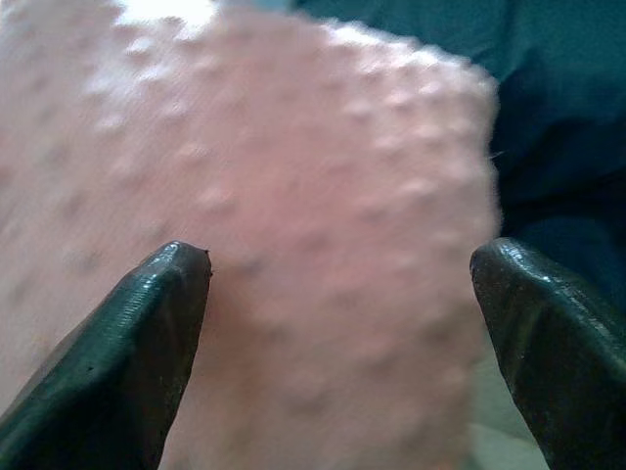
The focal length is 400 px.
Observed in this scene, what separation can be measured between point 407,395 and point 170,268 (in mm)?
67

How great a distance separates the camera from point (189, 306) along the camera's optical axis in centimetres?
8.5

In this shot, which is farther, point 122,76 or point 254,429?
point 122,76

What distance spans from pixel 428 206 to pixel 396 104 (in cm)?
4.3

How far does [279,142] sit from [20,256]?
8.1 centimetres

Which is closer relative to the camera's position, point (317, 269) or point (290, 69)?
point (317, 269)

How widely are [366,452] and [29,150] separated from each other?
131 millimetres

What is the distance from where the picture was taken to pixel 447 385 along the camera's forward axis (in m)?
0.109

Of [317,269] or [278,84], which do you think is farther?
[278,84]

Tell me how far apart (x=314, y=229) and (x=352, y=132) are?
0.039 metres

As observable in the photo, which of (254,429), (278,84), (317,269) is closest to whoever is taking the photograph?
(254,429)

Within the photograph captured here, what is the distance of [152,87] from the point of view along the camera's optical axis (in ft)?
0.431

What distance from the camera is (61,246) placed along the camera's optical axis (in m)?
0.110

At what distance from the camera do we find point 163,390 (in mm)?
73

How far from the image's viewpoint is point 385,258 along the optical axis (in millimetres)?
117

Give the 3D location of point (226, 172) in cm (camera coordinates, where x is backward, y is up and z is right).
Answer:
(-12.6, 1.9, -2.7)

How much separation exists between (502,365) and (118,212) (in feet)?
0.347

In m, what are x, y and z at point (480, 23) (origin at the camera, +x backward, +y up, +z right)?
(-0.399, 0.211, 0.172)

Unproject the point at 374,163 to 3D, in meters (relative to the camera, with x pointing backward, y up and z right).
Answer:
(-0.131, 0.023, 0.021)

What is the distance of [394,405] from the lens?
0.332 feet

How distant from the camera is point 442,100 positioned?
15.8 centimetres

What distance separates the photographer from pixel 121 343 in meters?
0.061

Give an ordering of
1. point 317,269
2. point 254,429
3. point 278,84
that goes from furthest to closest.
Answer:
point 278,84 > point 317,269 > point 254,429
